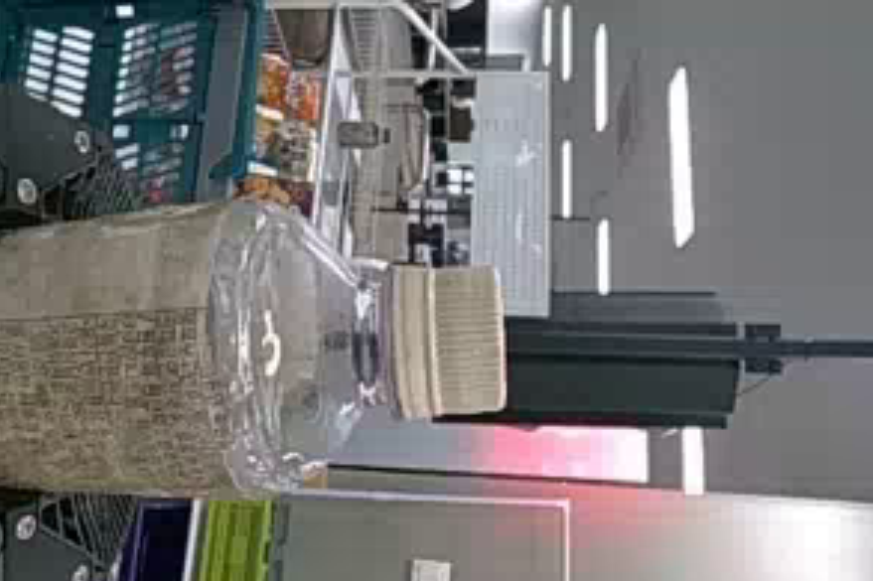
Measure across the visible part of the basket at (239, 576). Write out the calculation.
True span ≈ 22.1 cm
Opposite edges: (205, 549), (278, 559)
Span in pixels = √((278 − 205)² + (559 − 549)²) = 74 px
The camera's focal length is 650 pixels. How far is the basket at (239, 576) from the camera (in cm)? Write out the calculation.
Distance = focal length × true span ÷ span in pixels = 650 × 22.1 ÷ 74 = 194.1 cm
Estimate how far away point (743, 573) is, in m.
2.018
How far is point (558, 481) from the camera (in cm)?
217.1
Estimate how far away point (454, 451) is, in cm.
224.3
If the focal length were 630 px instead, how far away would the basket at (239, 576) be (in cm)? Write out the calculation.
Distance = focal length × true span ÷ span in pixels = 630 × 22.1 ÷ 74 = 188.1 cm
